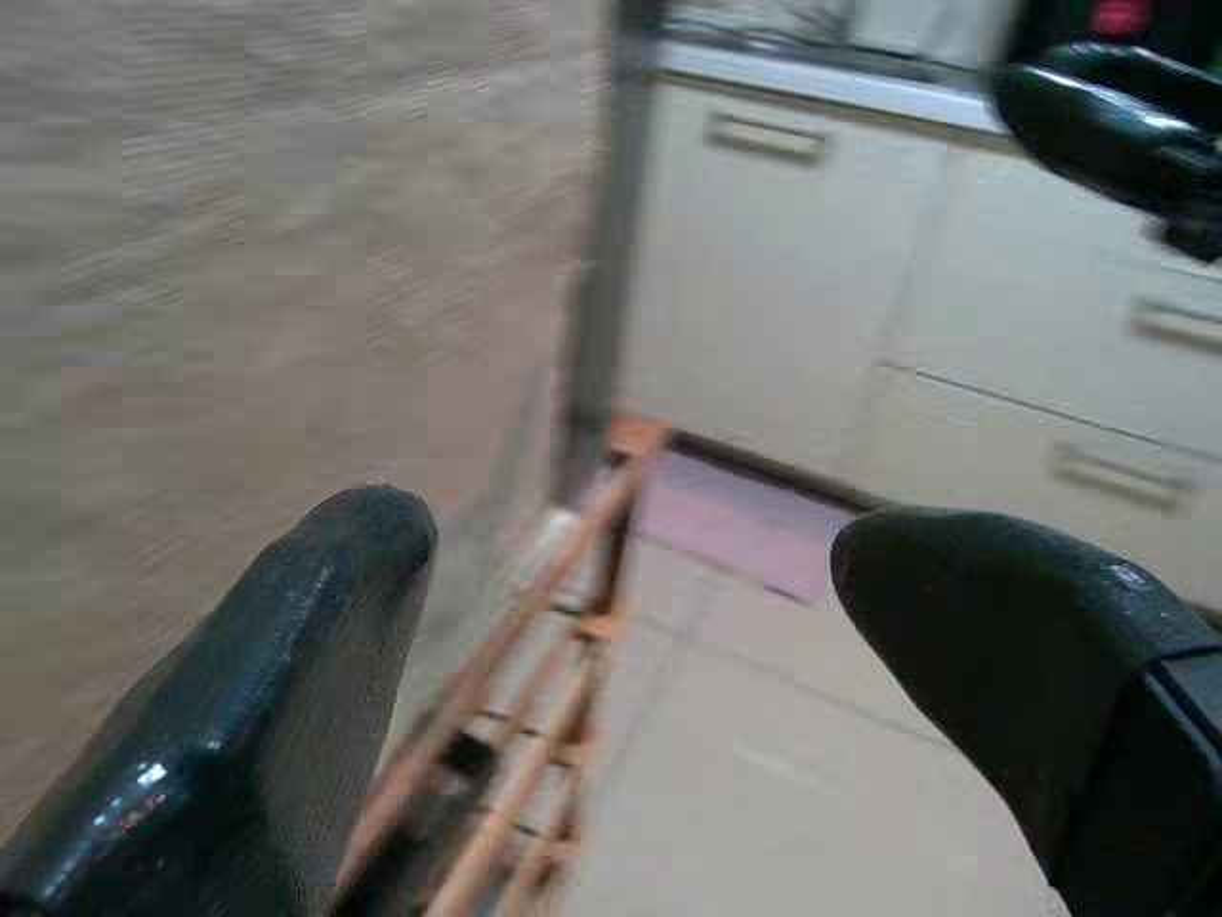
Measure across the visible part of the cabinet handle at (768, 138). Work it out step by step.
Real span ≈ 18.5 cm
Endpoints: (707, 127), (827, 150)
Span in pixels = √((827 − 707)² + (150 − 127)²) = 122 px
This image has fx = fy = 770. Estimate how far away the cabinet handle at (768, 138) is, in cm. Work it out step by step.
Depth = focal length × real span ÷ span in pixels = 770 × 18.5 ÷ 122 = 116.8 cm
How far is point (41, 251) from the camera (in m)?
0.115
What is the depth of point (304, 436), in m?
0.182
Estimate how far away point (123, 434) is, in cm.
13.7
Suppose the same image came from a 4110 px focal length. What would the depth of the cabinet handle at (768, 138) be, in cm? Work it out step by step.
Depth = focal length × real span ÷ span in pixels = 4110 × 18.5 ÷ 122 = 623.2 cm
